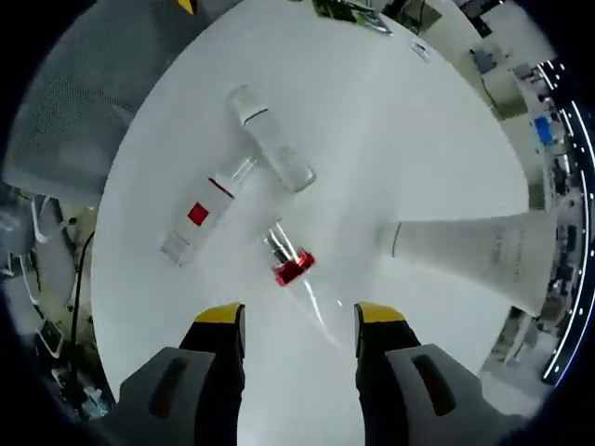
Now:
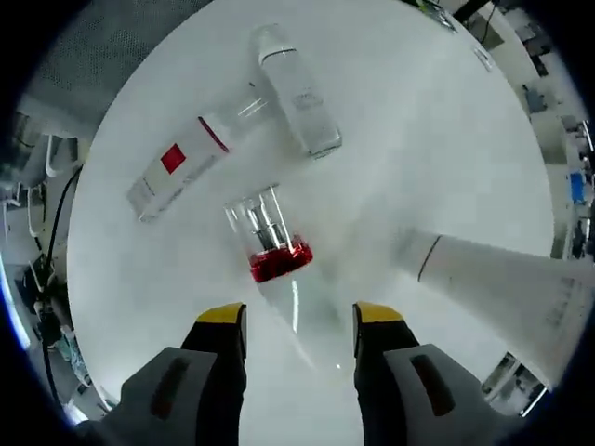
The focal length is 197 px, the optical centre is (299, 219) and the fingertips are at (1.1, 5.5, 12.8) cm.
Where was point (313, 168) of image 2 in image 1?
[299, 198]
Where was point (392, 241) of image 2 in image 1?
[372, 234]
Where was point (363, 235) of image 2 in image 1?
[347, 236]
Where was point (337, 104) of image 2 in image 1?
[306, 144]
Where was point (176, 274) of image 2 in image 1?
[215, 301]
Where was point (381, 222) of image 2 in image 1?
[357, 223]
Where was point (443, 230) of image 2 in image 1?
[409, 215]
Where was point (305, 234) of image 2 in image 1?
[306, 246]
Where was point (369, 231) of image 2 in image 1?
[352, 232]
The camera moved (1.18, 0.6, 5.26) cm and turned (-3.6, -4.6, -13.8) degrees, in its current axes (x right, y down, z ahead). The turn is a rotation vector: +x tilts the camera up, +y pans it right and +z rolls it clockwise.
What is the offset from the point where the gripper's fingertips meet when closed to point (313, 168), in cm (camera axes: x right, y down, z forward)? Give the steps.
In image 1: (299, 198)
Lens distortion: small
With the camera's turn undone = (299, 198) rotated by (3.6, 4.6, 13.8) degrees = (321, 188)
Disparity in y = 188 - 168 = 20 px
Pixels from centre = 188 - 219 = -31 px
Depth = (focal length · move down - pixels from centre · move ahead) / disparity = (197 · 0.6 - (-31) · 5.26) / 20 = (118.2 - (-163.06)) / 20 = 281.26 / 20 = 14.1 cm
Right of the camera = (x - centre x) · depth / focal length = (313 - 299) · 14.1 / 197 = 1.0 cm
Down from the camera = (y - centre y) · depth / focal length = (168 - 219) · 14.1 / 197 = -3.7 cm
Offset = (right, down, depth) - fingertips = (1.0, -3.7, 14.1) - (1.1, 5.5, 12.8) = (-0.1, -9.2, 1.3) cm
Between the fingers? no
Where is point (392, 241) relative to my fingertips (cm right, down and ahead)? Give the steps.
In image 1: (372, 234)
Lens distortion: too large to triangulate
Estimated depth ≈ 14.7 cm
Right of the camera ≈ 7.6 cm
Down from the camera ≈ 1.8 cm
Offset = (right, down, depth) - fingertips = (7.6, 1.8, 14.7) - (1.1, 5.5, 12.8) = (6.5, -3.7, 1.9) cm
Between the fingers? no
